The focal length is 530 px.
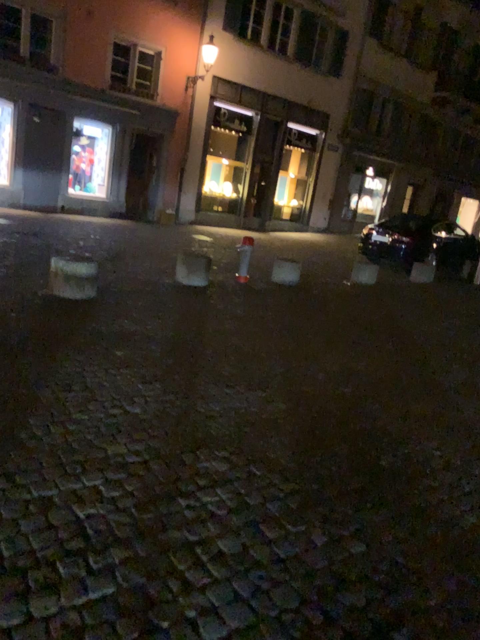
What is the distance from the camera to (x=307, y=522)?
2.23m

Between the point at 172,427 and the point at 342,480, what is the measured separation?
0.95 m

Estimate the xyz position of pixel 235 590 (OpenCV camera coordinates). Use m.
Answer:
(-0.01, 0.93, 1.78)

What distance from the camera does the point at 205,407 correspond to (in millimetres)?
3262

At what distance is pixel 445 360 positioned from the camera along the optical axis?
16.2 feet

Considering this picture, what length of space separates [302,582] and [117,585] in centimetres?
64

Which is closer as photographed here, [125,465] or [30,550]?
[30,550]

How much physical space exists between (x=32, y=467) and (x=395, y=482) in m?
1.74

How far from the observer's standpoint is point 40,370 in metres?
3.45

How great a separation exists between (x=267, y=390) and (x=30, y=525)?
6.59 ft

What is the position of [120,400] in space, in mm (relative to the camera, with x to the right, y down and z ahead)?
(-717, 524, 3188)

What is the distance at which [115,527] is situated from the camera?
6.63ft

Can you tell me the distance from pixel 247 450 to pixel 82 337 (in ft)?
6.43

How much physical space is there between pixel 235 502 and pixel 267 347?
249cm

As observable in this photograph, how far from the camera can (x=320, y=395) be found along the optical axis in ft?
12.3

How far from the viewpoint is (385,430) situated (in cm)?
331

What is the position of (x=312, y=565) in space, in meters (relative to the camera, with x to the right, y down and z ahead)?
(0.27, 0.93, 1.96)

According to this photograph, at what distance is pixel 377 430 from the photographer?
329 centimetres

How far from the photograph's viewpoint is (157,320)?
4965 millimetres
